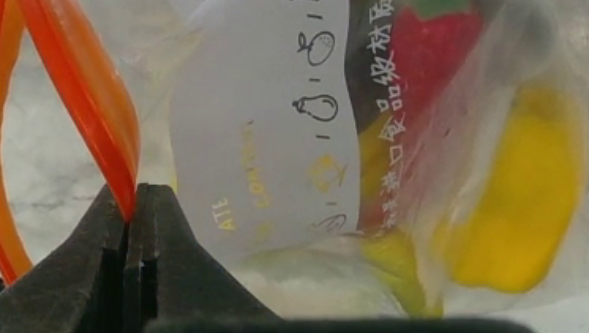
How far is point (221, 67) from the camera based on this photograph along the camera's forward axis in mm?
157

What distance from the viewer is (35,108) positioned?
1.490 ft

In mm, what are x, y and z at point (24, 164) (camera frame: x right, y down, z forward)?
(-196, 0, 474)

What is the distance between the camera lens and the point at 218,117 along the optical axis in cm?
15.6

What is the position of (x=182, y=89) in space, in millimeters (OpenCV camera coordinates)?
(-25, -17, 151)

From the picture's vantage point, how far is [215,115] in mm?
156

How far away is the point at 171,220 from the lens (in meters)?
0.116

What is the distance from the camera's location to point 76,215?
1.541ft

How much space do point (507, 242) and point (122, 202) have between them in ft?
0.780

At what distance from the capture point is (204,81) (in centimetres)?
15.5

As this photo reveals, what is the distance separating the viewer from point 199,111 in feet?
0.503

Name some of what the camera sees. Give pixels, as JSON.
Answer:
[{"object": "red-orange zipper", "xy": [63, 30]}, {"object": "red chili", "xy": [435, 43]}]
